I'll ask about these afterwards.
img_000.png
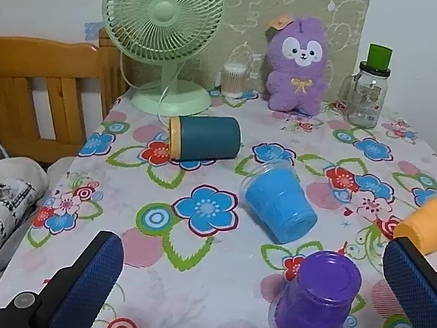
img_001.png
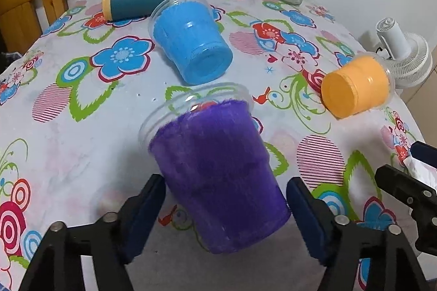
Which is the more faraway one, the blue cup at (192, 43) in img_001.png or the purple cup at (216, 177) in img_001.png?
the blue cup
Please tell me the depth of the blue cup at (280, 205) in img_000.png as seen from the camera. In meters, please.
approximately 0.347 m
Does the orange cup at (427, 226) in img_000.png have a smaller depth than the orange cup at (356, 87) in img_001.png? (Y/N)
N
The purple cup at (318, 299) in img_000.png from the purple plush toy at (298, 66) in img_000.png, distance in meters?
approximately 0.529 m
